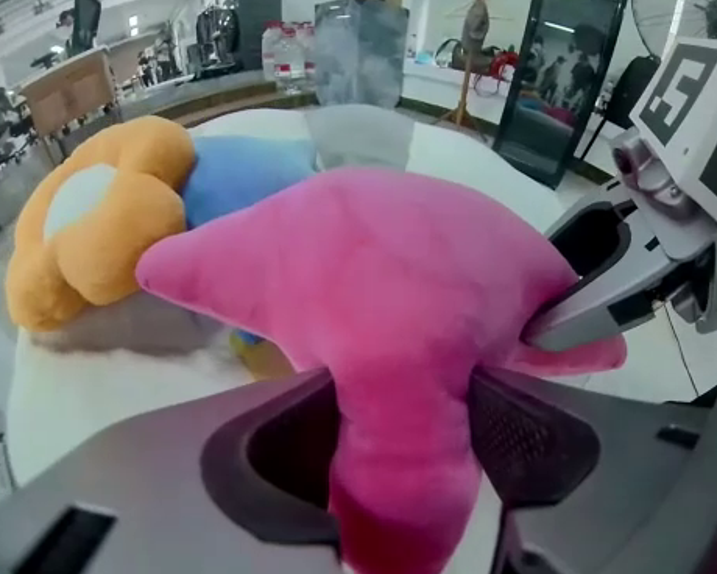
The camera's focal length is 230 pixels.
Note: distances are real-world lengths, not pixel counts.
The distance from point (571, 181) to point (392, 55) is 151.4 cm.
The distance from point (483, 187) to point (259, 186) is 36.6 cm.
The distance from point (457, 66) to point (421, 116) is 45.6 cm.
In this image, the depth of point (571, 181) is roughly 87.1 cm.
